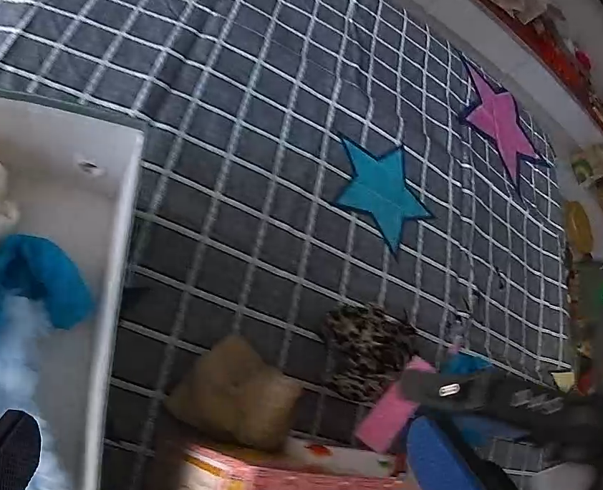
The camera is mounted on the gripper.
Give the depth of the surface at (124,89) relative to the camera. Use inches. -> ~12.4 inches
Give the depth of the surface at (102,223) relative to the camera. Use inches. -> ~10.8 inches
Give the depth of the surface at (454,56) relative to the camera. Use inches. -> ~23.2 inches
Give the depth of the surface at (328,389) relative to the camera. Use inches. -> ~13.2 inches
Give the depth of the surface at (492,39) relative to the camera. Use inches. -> ~66.1 inches
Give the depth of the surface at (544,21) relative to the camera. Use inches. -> ~65.8 inches
